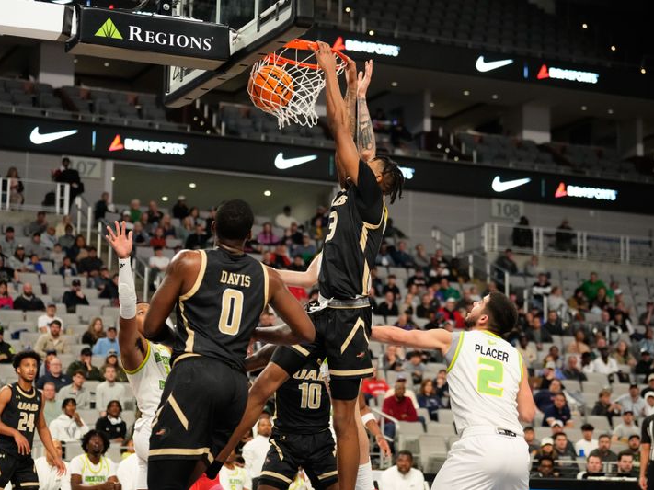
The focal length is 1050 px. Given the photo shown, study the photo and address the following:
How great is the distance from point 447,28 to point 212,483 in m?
25.4

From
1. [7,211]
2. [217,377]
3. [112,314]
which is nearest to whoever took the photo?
[217,377]

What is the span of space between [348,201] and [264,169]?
70.9 feet

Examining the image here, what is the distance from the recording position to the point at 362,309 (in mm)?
6942

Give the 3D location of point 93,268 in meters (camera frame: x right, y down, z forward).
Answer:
(-4.64, 0.48, 20.86)

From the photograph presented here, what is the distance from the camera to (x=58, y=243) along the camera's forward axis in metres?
21.6

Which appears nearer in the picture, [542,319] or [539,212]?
[542,319]

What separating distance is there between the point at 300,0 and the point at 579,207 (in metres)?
25.2

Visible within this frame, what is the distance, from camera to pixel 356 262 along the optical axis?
6.98 meters

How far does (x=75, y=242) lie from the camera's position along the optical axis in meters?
21.8

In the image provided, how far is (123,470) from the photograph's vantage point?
1108cm

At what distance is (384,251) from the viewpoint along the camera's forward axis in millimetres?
25304

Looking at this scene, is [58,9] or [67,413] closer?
[58,9]

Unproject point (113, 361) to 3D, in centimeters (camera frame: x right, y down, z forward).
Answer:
(-310, 170, 1527)

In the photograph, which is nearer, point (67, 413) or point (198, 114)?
point (67, 413)

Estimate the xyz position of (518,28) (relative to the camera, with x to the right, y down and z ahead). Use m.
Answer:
(6.05, -6.84, 33.37)

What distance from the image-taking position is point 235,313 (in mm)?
5759

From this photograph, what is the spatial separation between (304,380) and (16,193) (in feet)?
58.1

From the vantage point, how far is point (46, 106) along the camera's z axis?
26.9 metres

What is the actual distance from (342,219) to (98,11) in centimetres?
319

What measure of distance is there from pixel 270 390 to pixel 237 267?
145cm

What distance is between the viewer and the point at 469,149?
31643mm

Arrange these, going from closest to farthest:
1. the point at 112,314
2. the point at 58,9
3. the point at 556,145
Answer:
the point at 58,9
the point at 112,314
the point at 556,145
